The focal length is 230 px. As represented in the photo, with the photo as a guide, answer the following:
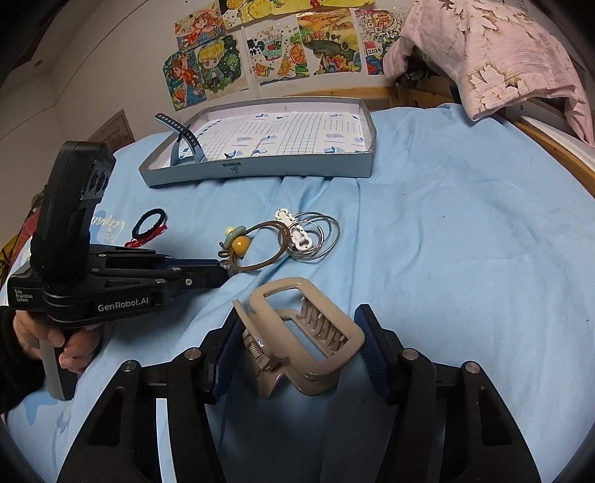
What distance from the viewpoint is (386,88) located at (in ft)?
2.599

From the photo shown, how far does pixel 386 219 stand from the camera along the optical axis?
153mm

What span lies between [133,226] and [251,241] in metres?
0.202

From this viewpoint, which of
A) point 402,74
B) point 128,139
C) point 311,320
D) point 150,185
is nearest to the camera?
point 311,320

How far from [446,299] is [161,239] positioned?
0.259 meters

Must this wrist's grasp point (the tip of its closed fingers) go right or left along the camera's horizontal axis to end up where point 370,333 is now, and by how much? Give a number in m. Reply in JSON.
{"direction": "right", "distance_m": 0.029}

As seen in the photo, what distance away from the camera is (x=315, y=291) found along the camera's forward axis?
11.5 cm

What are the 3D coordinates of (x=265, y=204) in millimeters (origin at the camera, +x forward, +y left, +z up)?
(228, 34, 47)

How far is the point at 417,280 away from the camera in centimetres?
10.5

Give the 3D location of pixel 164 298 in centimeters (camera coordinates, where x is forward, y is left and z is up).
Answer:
(11.2, 7.7, -2.7)

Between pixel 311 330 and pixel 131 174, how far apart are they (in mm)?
424

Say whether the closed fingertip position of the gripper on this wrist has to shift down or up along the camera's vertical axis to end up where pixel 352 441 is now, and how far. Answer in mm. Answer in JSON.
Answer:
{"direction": "down", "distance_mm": 39}

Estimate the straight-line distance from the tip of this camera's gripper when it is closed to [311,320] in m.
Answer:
0.017

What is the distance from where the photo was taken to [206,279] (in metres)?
0.149

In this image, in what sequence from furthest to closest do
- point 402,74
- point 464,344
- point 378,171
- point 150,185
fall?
point 402,74 > point 150,185 > point 378,171 > point 464,344

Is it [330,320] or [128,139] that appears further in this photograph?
[128,139]

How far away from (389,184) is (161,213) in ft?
0.884

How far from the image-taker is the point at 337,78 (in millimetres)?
843

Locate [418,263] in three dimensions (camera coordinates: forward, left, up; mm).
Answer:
(112, -64, -7)

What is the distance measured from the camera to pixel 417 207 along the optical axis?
0.150m

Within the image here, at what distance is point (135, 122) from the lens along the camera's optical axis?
1.081m

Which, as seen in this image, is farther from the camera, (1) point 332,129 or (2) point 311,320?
(1) point 332,129

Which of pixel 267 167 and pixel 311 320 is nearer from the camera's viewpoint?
pixel 311 320

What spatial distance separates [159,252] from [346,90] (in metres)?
1.040

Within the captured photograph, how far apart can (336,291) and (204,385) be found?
89 millimetres

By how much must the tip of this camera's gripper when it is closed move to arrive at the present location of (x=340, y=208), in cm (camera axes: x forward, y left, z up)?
(6.1, -3.4, 7.2)

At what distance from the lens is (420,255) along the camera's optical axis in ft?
0.378
